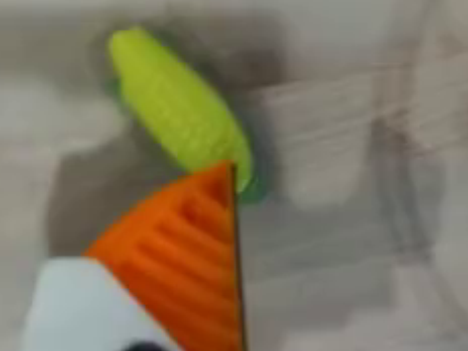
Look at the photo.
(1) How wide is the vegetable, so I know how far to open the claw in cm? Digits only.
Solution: 3.4
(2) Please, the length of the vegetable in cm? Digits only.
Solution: 9.0
